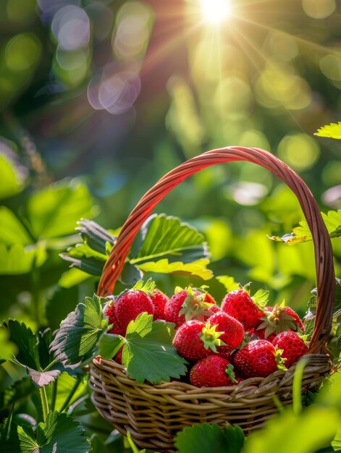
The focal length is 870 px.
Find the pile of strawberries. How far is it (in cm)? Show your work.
Location: (218, 331)
Opposite edges: (106, 307), (306, 350)
Apparent span = sqrt((306 - 106)^2 + (350 - 307)^2) = 205 px
Actual span ≈ 13.9 cm
Depth = focal length * actual span / apparent span = 870 * 13.9 / 205 = 59.0 cm
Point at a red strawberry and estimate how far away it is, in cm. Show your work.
Location: (196, 339)
Opposite edges: (173, 341), (219, 338)
Apparent span = sqrt((219 - 173)^2 + (341 - 338)^2) = 46 px
Actual span ≈ 3.0 cm
Depth = focal length * actual span / apparent span = 870 * 3.0 / 46 = 56.7 cm
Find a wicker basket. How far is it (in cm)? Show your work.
Location: (187, 399)
Opposite edges: (157, 449), (285, 164)
Apparent span = sqrt((285 - 157)^2 + (449 - 164)^2) = 312 px
Actual span ≈ 20.4 cm
Depth = focal length * actual span / apparent span = 870 * 20.4 / 312 = 56.9 cm
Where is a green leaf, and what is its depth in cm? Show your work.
Location: (169, 241)
Opposite edges: (142, 239), (206, 244)
Apparent span = sqrt((206 - 142)^2 + (244 - 239)^2) = 64 px
Actual span ≈ 5.6 cm
Depth = focal length * actual span / apparent span = 870 * 5.6 / 64 = 76.1 cm
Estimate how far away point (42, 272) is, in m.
0.86
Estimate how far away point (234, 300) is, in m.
0.62
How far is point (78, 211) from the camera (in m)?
0.82
